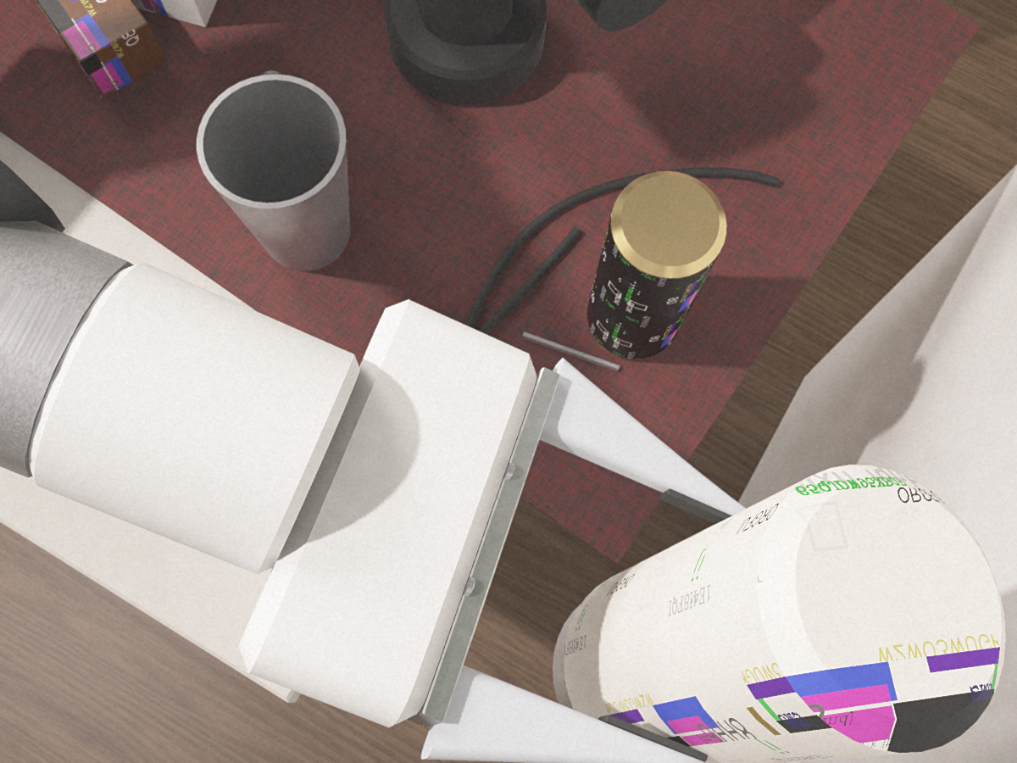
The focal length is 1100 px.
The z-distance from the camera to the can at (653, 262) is 495mm.
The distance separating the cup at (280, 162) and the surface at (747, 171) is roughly 270mm.
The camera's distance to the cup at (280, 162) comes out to 611mm.
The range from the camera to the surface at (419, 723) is 288mm.
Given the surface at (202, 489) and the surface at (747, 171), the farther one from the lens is the surface at (747, 171).
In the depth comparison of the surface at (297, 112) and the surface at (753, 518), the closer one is the surface at (753, 518).
